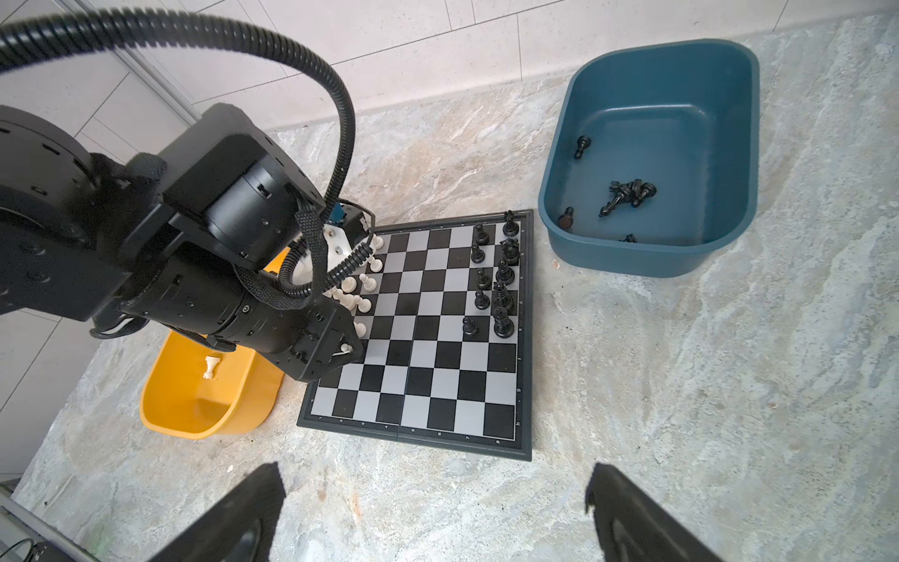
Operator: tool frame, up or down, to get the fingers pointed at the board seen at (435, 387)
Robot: Down.
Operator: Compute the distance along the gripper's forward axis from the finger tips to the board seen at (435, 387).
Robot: About 186 mm.
